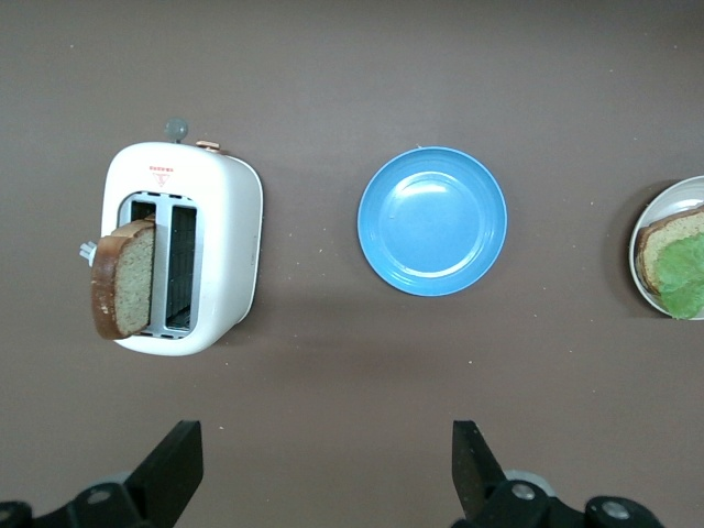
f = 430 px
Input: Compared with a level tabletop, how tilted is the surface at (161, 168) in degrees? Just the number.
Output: 3
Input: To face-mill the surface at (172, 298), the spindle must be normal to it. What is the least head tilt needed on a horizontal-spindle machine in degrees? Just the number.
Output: 9
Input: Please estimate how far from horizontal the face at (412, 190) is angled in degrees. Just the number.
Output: 4
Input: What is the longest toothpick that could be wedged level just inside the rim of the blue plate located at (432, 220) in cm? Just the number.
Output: 18.6
